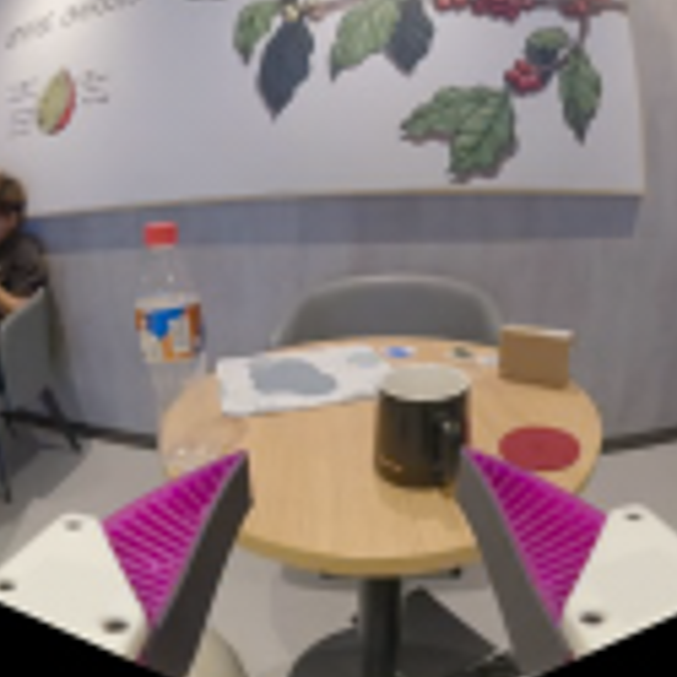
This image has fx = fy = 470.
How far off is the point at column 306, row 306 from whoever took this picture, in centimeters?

about 138.1 centimeters

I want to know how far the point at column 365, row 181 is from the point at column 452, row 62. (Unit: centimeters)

about 49.0 centimeters

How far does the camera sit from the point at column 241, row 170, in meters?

about 1.484 meters

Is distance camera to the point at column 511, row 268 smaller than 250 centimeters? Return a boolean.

true

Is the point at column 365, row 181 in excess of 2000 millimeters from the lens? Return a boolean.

false

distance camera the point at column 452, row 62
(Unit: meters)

about 1.295 meters

